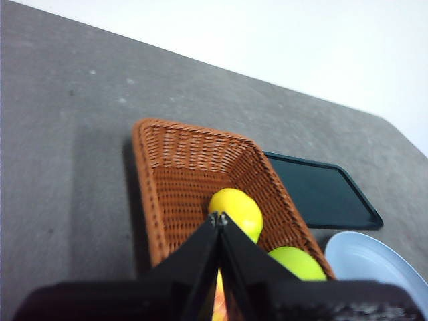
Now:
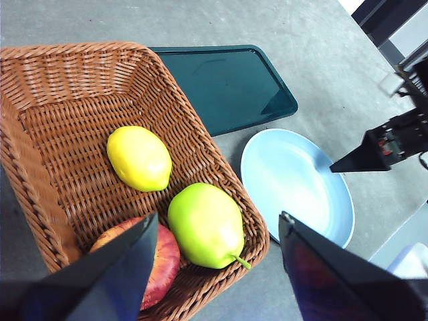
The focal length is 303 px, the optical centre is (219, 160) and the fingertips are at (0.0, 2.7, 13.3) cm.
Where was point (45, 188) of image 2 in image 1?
[161, 218]
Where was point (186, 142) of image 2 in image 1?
[275, 217]
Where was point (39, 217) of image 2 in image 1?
[158, 228]
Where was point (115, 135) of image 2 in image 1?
[219, 193]
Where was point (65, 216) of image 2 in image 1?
[167, 248]
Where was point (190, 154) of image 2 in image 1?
[277, 228]
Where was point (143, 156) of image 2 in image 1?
[241, 211]
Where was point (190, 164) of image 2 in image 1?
[276, 238]
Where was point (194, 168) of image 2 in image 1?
[281, 241]
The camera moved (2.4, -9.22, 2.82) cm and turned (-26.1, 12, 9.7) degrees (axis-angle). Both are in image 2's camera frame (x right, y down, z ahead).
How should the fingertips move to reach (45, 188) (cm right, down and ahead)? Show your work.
Same point in image 1: (161, 218)
Lens distortion: small
Corrected for the turn = (161, 218) rotated by (26.1, -12, -9.7) degrees = (89, 92)
Shift in y = 92 - 188 = -96 px
Pixels from centre = 92 - 160 = -68 px
Depth = (focal length * move down - pixels from centre * move ahead) / shift = (303 * (-9.22) - (-68) * 2.82) / (-96) = (-2793.66 - (-191.76)) / (-96) = -2601.9 / (-96) = 27.1 cm
Right of the camera: about -15.4 cm
Down from the camera: about 2.5 cm
From the fingertips = (right, down, depth) - fingertips = (-15.4, 2.5, 27.1) - (0.0, 2.7, 13.3) = (-15.4, -0.2, 13.8) cm
Would the fingertips close on that exact spot? no
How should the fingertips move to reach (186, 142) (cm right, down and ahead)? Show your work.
Same point in image 1: (275, 217)
Lens distortion: small
Corrected for the turn = (275, 217) rotated by (26.1, -12, -9.7) degrees = (208, 72)
Shift in y = 72 - 142 = -70 px
Pixels from centre = 72 - 160 = -88 px
Depth = (focal length * move down - pixels from centre * move ahead) / shift = (303 * (-9.22) - (-88) * 2.82) / (-70) = (-2793.66 - (-248.16)) / (-70) = -2545.5 / (-70) = 36.4 cm
Right of the camera = (x - centre x) * depth / focal length = (186 - 219) * 36.4 / 303 = -4.0 cm
Down from the camera = (y - centre y) * depth / focal length = (142 - 160) * 36.4 / 303 = -2.2 cm
From the fingertips = (right, down, depth) - fingertips = (-4.0, -2.2, 36.4) - (0.0, 2.7, 13.3) = (-4.0, -4.9, 23.1) cm
Would the fingertips close on that exact spot? no
